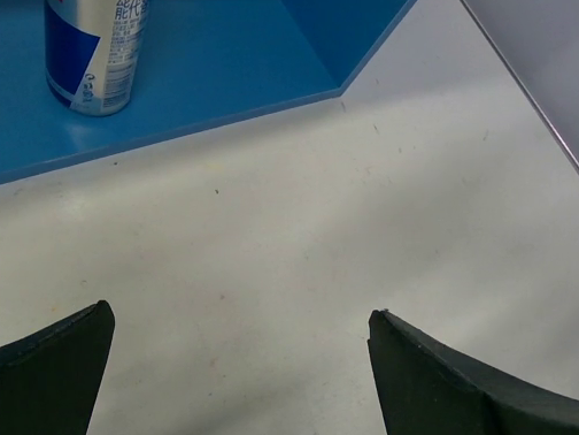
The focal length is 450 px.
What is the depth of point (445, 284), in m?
0.37
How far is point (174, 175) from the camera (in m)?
0.30
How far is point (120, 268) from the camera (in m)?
0.27
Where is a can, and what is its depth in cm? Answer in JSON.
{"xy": [93, 22], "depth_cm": 21.7}
